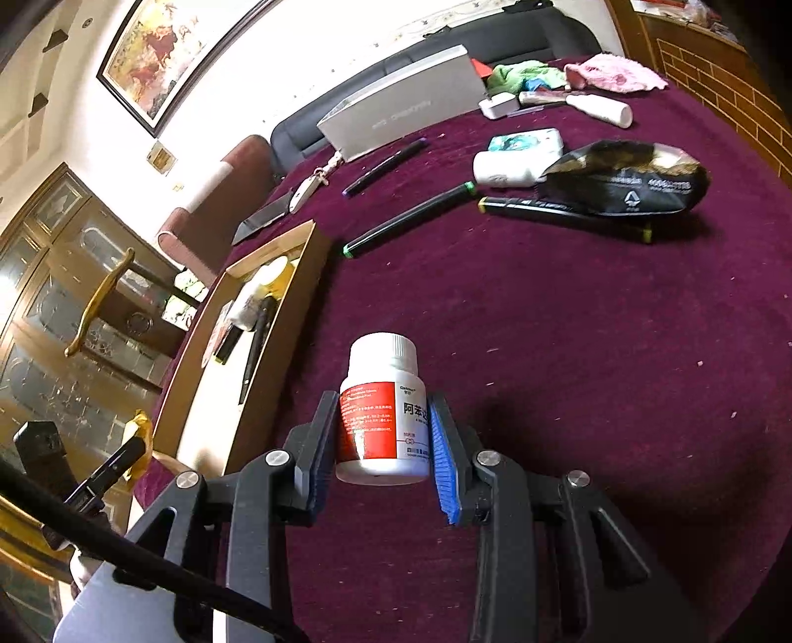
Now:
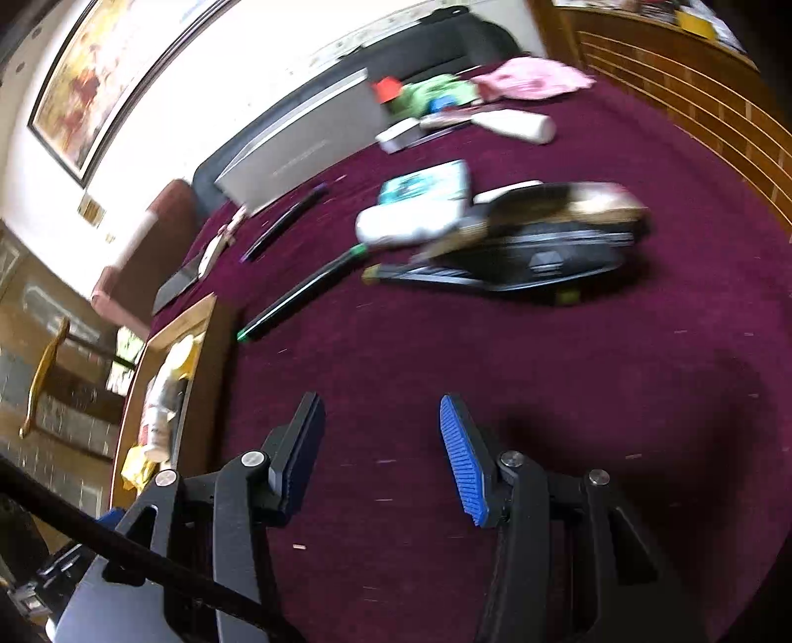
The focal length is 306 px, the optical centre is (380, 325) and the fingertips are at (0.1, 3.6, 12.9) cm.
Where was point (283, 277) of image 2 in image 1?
[386, 207]
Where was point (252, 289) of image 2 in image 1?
[352, 218]
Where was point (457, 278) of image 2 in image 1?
[557, 210]
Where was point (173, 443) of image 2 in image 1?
[251, 355]
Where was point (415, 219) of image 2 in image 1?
[521, 164]
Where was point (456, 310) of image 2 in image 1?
[551, 240]
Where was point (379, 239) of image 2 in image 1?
[489, 178]
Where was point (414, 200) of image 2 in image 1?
[519, 151]
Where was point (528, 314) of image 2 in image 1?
[609, 248]
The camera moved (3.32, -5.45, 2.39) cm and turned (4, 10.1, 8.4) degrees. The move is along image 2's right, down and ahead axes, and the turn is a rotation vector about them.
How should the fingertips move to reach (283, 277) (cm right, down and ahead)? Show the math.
Match in image 1: (386, 207)
Lens distortion: too large to triangulate
Depth ≈ 31.0 cm
Right of the camera ≈ -10.3 cm
Down from the camera ≈ -5.1 cm
From the fingertips = (right, down, depth) - fingertips = (-10.3, -5.1, 31.0) - (0.1, 3.6, 12.9) = (-10.4, -8.7, 18.1) cm
Between the fingers? no
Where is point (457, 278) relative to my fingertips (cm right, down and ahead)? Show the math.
Match in image 1: (557, 210)
Lens distortion: too large to triangulate
Depth ≈ 17.8 cm
Right of the camera = (x - centre x) * depth / focal length = (457 - 380) * 17.8 / 306 = 4.5 cm
Down from the camera = (y - centre y) * depth / focal length = (278 - 325) * 17.8 / 306 = -2.7 cm
From the fingertips = (right, down, depth) - fingertips = (4.5, -2.7, 17.8) - (0.1, 3.6, 12.9) = (4.4, -6.3, 4.9) cm
Between the fingers? no
